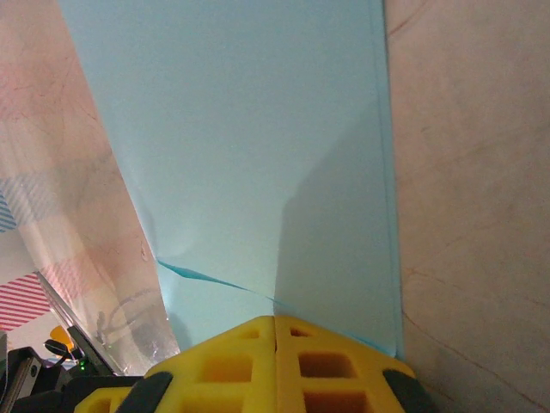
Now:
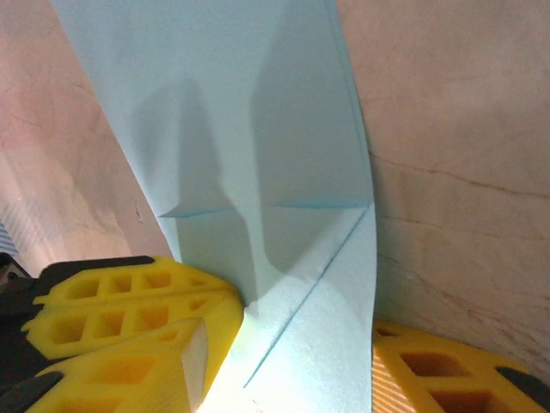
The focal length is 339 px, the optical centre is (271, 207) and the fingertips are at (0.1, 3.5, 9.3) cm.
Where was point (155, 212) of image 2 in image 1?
[155, 256]
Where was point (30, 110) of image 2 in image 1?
[39, 115]
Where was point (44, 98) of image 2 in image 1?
[54, 111]
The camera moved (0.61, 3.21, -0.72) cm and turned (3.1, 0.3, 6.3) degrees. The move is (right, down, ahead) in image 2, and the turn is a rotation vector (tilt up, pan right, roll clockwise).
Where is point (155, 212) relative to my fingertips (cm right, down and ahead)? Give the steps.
Match in image 1: (155, 256)
Lens distortion: small
With the camera's turn undone = (155, 256) rotated by (-3.1, -0.3, -6.3) degrees = (159, 288)
Disparity in y = 288 - 212 = 76 px
Pixels from centre = 288 - 207 = 81 px
Depth = (focal length * move down - pixels from centre * move ahead) / disparity = (339 * 3.21 - 81 * (-0.72)) / 76 = (1088.19 - (-58.32)) / 76 = 1146.51 / 76 = 15.1 cm
Right of the camera = (x - centre x) * depth / focal length = (155 - 271) * 15.1 / 339 = -5.2 cm
Down from the camera = (y - centre y) * depth / focal length = (212 - 207) * 15.1 / 339 = 0.2 cm
Offset = (right, down, depth) - fingertips = (-5.2, 0.2, 15.1) - (0.1, 3.5, 9.3) = (-5.3, -3.3, 5.8) cm
Is that point where the fingertips would close? no
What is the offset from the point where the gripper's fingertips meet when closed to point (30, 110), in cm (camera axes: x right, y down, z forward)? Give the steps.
Match in image 1: (39, 115)
Lens distortion: small
With the camera's turn undone = (39, 115) rotated by (-3.1, -0.3, -6.3) degrees = (31, 160)
Disparity in y = 160 - 110 = 50 px
Pixels from centre = 160 - 207 = -47 px
Depth = (focal length * move down - pixels from centre * move ahead) / disparity = (339 * 3.21 - (-47) * (-0.72)) / 50 = (1088.19 - 33.84) / 50 = 1054.35 / 50 = 21.1 cm
Right of the camera: about -15.2 cm
Down from the camera: about -6.2 cm
Offset = (right, down, depth) - fingertips = (-15.2, -6.2, 21.1) - (0.1, 3.5, 9.3) = (-15.3, -9.7, 11.8) cm
Is that point where the fingertips would close? no
